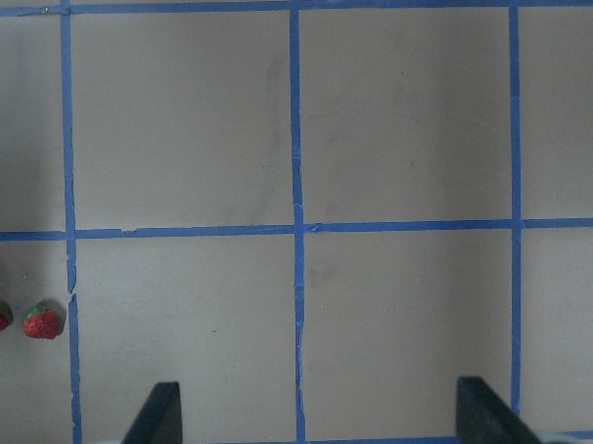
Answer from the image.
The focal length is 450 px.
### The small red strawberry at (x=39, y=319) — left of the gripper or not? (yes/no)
yes

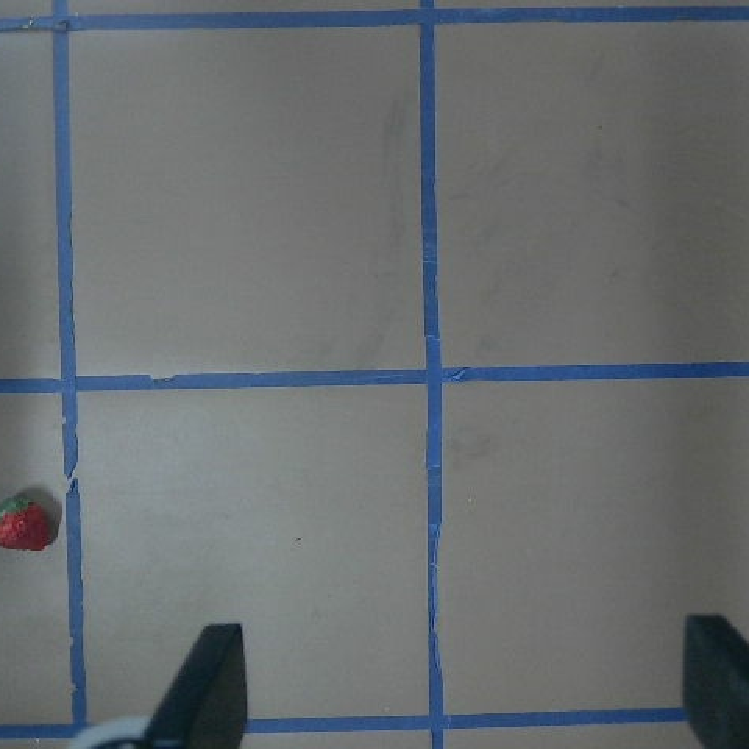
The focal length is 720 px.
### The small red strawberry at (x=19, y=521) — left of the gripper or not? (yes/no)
yes

